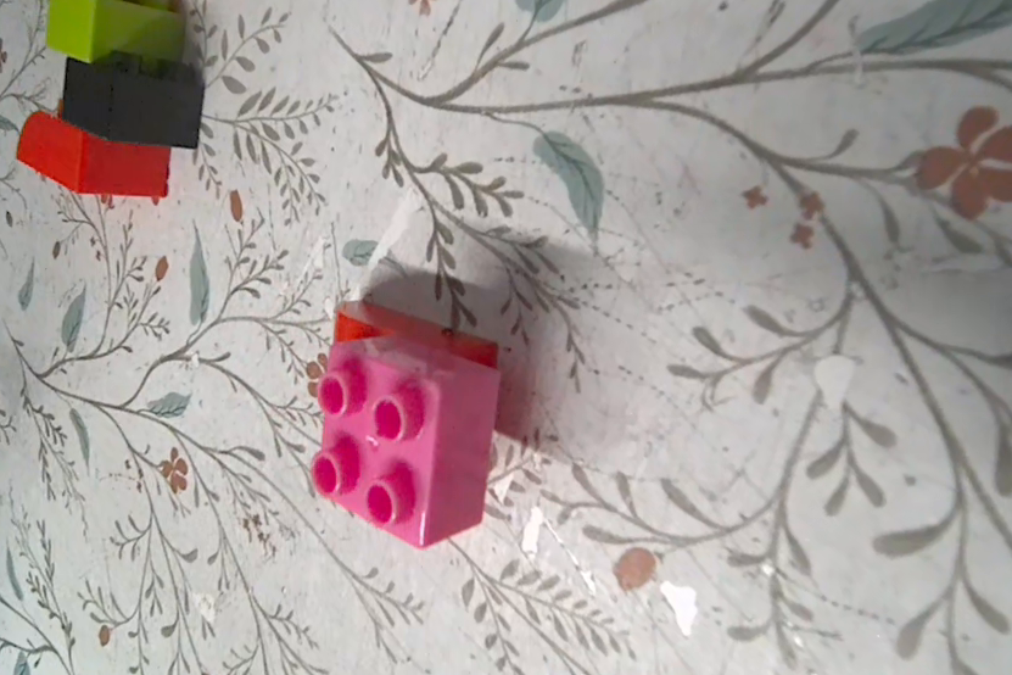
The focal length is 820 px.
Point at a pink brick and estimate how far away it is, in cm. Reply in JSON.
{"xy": [406, 400], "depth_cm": 15.5}
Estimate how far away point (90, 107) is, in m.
0.254
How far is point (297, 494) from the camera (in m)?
0.246
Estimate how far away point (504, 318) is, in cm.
19.2
